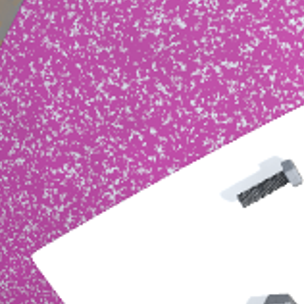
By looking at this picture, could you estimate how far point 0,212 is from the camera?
0.472 m

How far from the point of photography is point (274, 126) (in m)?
0.375

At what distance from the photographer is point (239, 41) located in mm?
365

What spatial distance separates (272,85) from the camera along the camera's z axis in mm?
367

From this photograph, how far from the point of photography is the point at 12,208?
0.466m
